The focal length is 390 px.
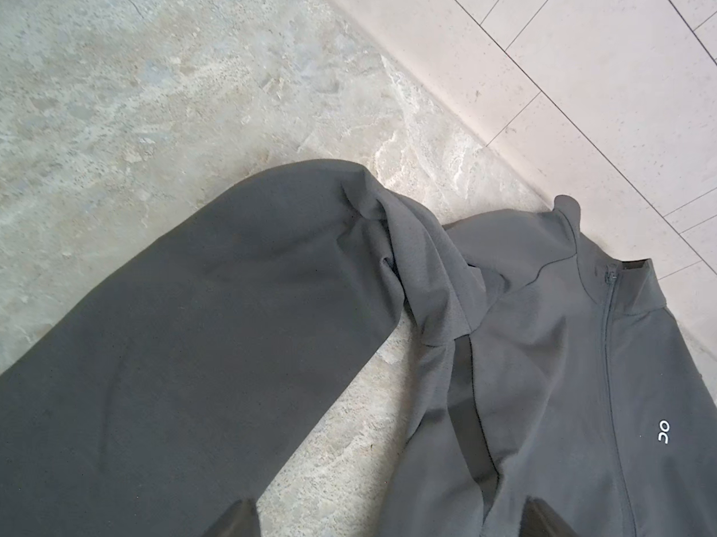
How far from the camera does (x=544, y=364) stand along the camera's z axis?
0.325m

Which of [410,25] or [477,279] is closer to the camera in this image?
[477,279]

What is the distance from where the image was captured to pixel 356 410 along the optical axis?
9.68 inches

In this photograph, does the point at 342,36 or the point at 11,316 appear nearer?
the point at 11,316

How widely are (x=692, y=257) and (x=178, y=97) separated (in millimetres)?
638

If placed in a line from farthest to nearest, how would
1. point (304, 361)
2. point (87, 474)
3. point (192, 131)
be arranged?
point (192, 131) → point (304, 361) → point (87, 474)

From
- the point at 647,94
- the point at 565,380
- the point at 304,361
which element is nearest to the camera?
the point at 304,361

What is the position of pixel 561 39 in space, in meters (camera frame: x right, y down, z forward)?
(0.213, -0.221, 0.395)

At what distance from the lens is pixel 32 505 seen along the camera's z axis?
0.165 m

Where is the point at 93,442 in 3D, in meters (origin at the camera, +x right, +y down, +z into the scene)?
(-0.119, 0.074, 0.182)

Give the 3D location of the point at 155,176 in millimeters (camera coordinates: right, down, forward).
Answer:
(-122, -51, 252)

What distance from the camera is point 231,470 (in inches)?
7.88

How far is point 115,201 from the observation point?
234 mm

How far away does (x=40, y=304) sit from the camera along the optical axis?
19.7cm

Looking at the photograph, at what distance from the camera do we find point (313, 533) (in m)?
0.204

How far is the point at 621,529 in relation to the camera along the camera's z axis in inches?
11.38

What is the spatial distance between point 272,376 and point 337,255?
9.0 cm

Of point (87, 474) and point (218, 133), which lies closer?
point (87, 474)

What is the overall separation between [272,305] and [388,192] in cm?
10.4

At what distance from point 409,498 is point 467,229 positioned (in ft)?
0.699

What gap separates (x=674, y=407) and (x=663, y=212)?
0.239 meters

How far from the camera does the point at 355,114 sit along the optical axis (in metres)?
0.367

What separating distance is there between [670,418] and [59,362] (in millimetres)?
523
